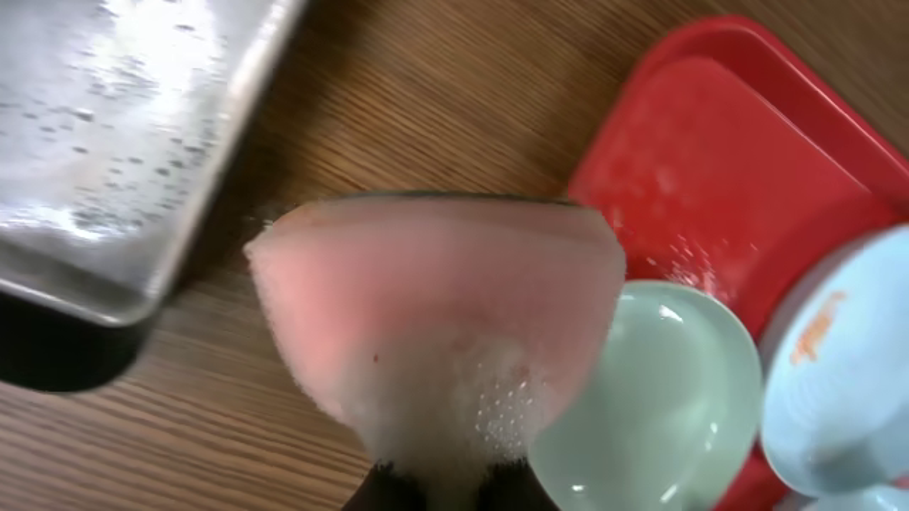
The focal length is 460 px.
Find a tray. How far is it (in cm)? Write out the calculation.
Position in the image: (740, 175)
Edge pixels: (644, 277), (824, 86)
Size in pixels = sqrt((824 - 644)**2 + (277 - 86)**2) = 262 px
Actual size ~ 12.4 cm
Distance = focal length * actual size / size in pixels = 460 * 12.4 / 262 = 21.8 cm
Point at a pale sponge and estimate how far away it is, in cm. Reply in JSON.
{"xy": [441, 297], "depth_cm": 7.7}
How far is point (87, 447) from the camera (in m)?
0.202
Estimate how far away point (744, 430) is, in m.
0.265
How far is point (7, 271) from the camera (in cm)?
17.3
